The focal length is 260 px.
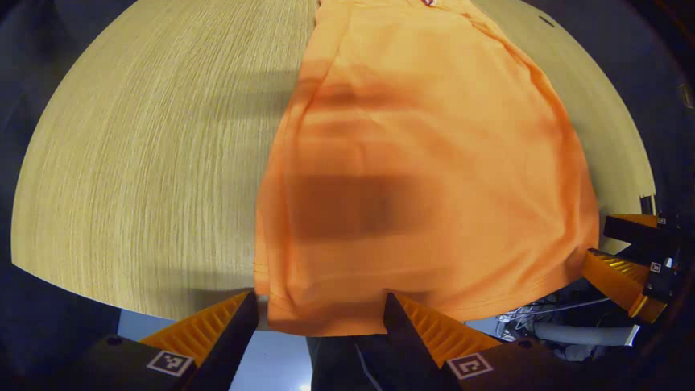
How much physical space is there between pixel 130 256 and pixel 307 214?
14.4 centimetres

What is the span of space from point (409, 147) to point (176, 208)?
6.72 inches

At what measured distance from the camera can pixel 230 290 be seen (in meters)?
0.145

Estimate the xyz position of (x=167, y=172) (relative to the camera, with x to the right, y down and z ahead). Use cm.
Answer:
(-13.2, -2.0, 15.6)

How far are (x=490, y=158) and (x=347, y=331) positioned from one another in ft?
0.577

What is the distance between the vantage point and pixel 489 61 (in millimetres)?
213

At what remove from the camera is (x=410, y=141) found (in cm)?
17.5

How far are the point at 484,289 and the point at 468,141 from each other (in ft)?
0.413

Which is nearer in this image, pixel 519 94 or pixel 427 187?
pixel 427 187

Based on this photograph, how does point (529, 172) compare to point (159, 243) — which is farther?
point (529, 172)

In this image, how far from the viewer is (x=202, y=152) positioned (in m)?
0.163

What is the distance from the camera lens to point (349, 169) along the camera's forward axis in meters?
0.167

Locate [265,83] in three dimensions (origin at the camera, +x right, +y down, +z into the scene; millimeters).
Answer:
(-65, -104, 184)

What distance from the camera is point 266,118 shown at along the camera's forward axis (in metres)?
0.175

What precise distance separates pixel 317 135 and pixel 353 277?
108 mm

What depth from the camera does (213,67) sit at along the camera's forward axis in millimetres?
184

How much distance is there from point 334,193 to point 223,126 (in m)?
0.101

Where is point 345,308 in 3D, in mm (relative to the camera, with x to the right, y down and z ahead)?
(0, 80, 148)

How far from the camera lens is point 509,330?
34.90 inches

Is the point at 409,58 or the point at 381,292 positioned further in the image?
the point at 409,58

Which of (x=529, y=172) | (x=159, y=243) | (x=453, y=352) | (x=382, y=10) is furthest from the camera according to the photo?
(x=382, y=10)

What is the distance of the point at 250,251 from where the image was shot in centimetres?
15.2

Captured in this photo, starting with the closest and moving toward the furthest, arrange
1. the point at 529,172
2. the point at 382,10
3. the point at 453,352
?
the point at 453,352, the point at 529,172, the point at 382,10
